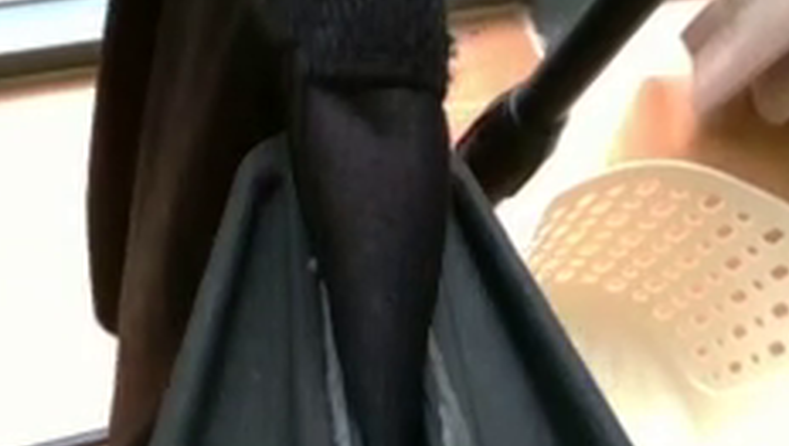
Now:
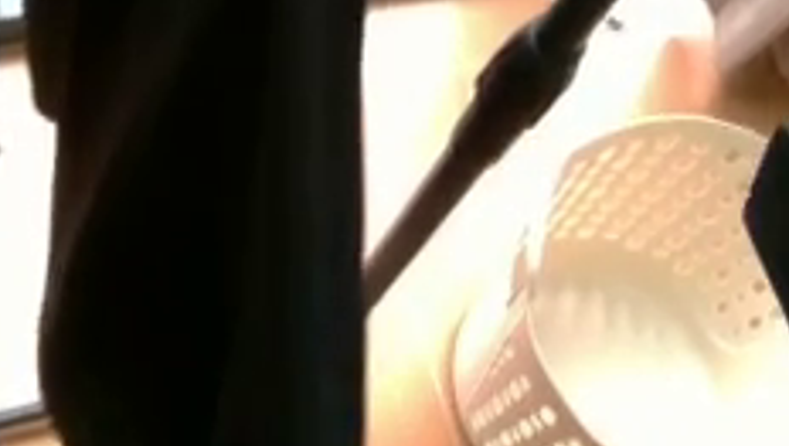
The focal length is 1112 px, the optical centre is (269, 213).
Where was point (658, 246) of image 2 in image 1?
[637, 290]
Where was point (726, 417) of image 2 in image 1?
out of view
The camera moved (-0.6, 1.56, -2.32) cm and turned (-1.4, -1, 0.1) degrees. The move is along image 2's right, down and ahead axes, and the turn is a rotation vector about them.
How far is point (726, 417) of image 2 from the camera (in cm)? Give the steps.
Same point in image 1: out of view, so can't triangulate
Estimated depth ≈ 121.8 cm
